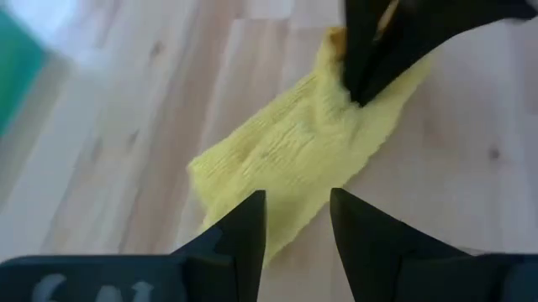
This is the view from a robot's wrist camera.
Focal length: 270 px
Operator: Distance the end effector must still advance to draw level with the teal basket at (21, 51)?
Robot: Something like 5.3 inches.
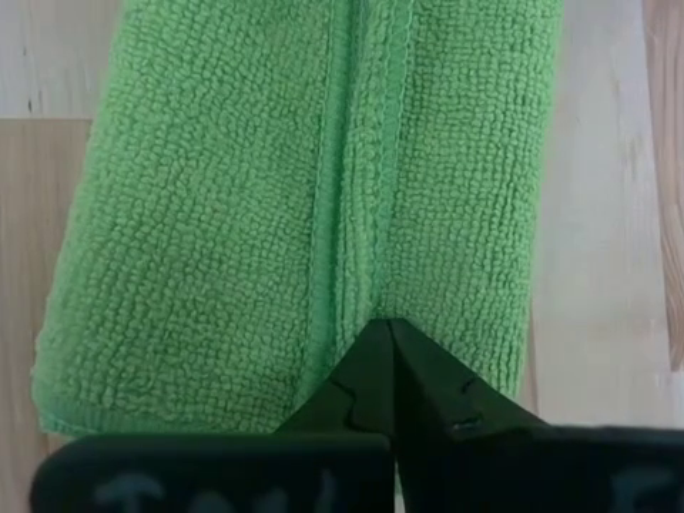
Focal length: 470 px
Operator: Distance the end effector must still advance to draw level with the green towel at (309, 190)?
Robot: Something like 0.4 inches.
